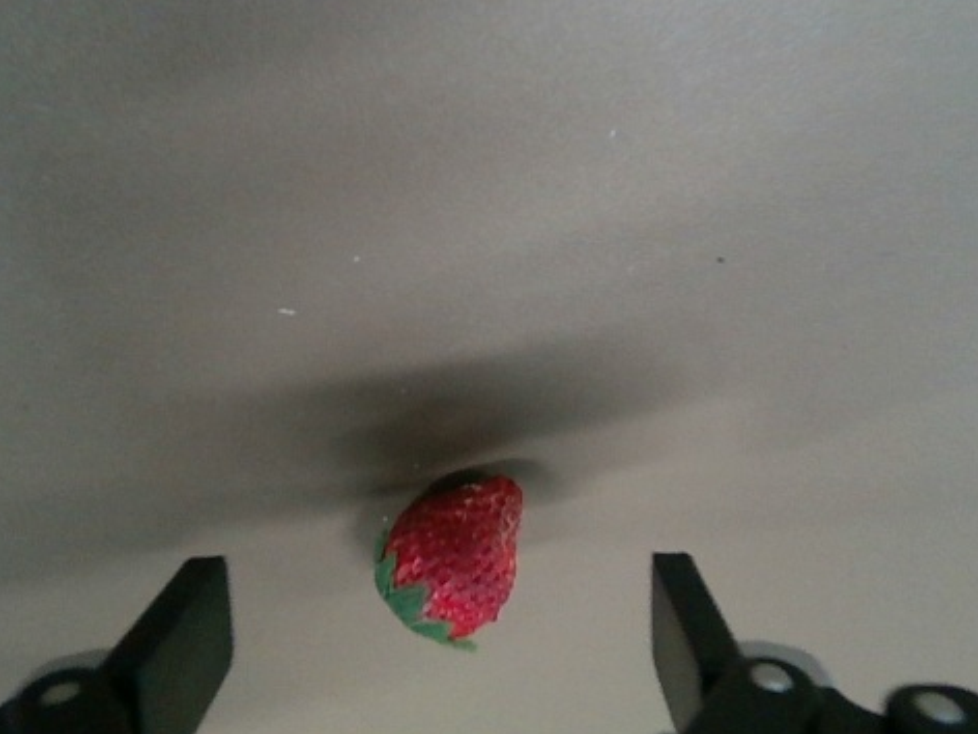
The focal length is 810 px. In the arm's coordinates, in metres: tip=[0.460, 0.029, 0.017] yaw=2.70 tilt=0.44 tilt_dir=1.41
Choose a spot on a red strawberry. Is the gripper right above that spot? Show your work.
Red strawberry: at (444, 571)
Going straight down, the gripper lands at: (439, 554)
Error right in the picture ≈ 0.001 m
Error up in the picture ≈ -0.002 m
Picture right, in the arm's axes = (cos(yaw), sin(yaw)) = (cos(2.70), sin(2.70)) = (-0.904, 0.427)
Picture up, in the arm's axes = (-sin(yaw), cos(yaw)) = (-0.427, -0.904)
Move = error right × picture right + error up × picture up = 0.001 × (-0.904, 0.427) + (-0.002) × (-0.427, -0.904) = (0.000, 0.002) m
Goal = tip + move = (0.460, 0.029) + (0.000, 0.002) = (0.460, 0.031) m
Distance to move = √(0.000² + 0.002²) = 0.002 m
Lined up (within 0.02 m)? 0.002 < 0.02, so yes
